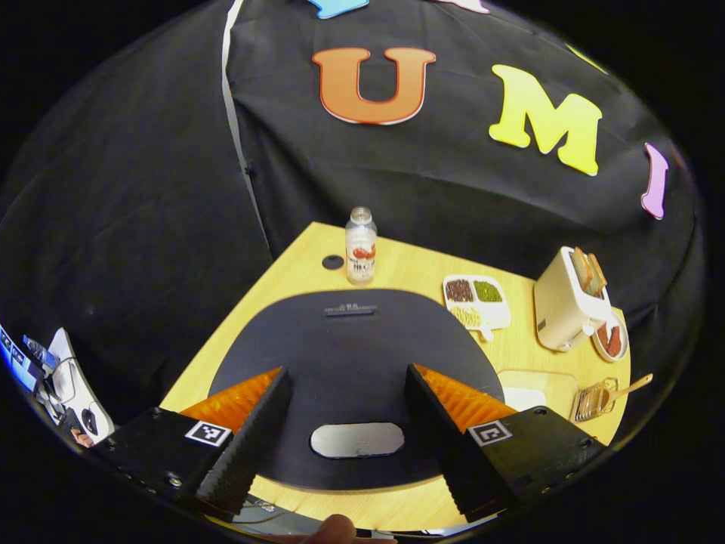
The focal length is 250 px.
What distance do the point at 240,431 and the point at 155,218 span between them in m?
0.74

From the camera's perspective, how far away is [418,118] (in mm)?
451

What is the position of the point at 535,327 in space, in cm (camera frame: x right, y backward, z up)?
(35.2, -38.7, -12.7)

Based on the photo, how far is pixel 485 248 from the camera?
619 millimetres

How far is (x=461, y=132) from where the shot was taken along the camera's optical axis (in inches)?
17.31

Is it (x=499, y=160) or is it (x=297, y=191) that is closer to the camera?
(x=499, y=160)

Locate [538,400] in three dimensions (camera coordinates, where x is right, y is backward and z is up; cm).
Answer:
(29.6, -26.8, -24.3)

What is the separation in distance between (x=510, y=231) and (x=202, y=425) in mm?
702

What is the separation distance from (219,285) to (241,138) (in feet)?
2.05

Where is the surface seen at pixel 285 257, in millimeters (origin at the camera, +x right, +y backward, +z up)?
(-180, -540, 39)

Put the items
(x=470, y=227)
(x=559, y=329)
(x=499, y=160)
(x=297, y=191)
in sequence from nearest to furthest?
1. (x=559, y=329)
2. (x=499, y=160)
3. (x=470, y=227)
4. (x=297, y=191)

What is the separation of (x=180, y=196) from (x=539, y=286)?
0.98 meters

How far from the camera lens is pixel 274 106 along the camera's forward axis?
0.51 m

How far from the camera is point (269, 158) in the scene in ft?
2.17

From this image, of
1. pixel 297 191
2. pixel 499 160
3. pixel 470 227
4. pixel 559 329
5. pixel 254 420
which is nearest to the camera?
pixel 254 420

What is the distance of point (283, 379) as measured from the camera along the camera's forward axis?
0.13 metres

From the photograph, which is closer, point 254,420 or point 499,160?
point 254,420

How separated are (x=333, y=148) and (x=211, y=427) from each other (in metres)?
0.67

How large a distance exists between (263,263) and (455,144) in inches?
34.98

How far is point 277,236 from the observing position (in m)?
0.93

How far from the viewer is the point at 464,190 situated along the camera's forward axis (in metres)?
0.53

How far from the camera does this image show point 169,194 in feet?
1.66

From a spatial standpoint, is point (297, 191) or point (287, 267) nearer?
point (287, 267)
